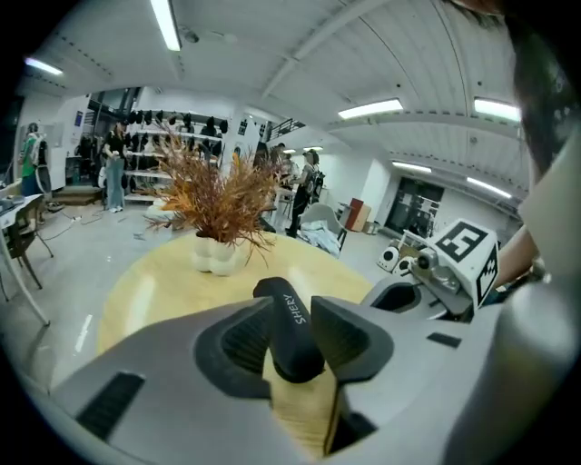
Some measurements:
Ranking the white vase at x=218, y=254 and the spot at pixel x=307, y=239 by depth, the farther comes out as the spot at pixel x=307, y=239.
Between the case at x=289, y=338 and the spot at pixel x=189, y=292, the greater distance from the camera belongs to the spot at pixel x=189, y=292.
The estimated distance from the spot at pixel x=391, y=295 to the case at x=289, y=338 is 0.14 m.
Along the camera's viewing axis, the spot at pixel x=389, y=190 is 4.11 m out.
Taking depth into account, the white vase at x=218, y=254 and the spot at pixel x=325, y=236 are 1.13 m apart.
Out of the spot at pixel x=325, y=236 and the spot at pixel x=398, y=261, closest to the camera is the spot at pixel x=325, y=236.
The spot at pixel x=391, y=295 is at a depth of 0.15 m.
The spot at pixel x=329, y=133 is at a depth of 3.30 m.
